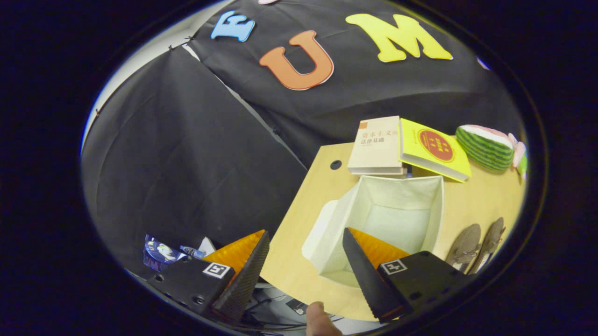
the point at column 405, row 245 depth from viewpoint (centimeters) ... 28.6
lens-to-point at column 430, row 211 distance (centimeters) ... 29.6
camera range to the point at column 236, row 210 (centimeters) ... 89.9
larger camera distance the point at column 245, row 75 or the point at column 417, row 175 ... point at column 245, row 75
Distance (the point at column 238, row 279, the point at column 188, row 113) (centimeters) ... 92.9
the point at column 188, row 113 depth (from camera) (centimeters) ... 60.3
